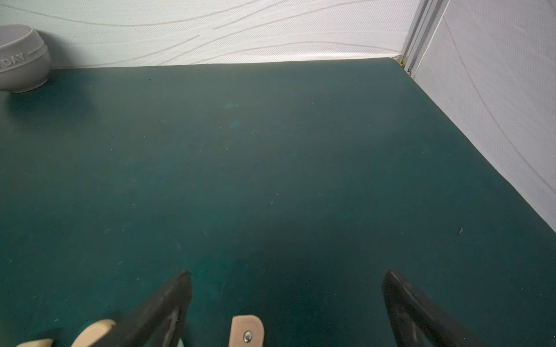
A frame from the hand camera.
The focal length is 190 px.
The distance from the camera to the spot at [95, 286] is 15 cm.
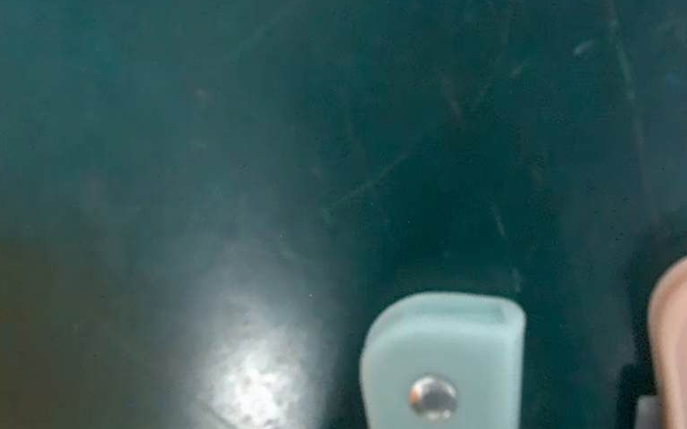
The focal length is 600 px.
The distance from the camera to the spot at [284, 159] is 8 cm.
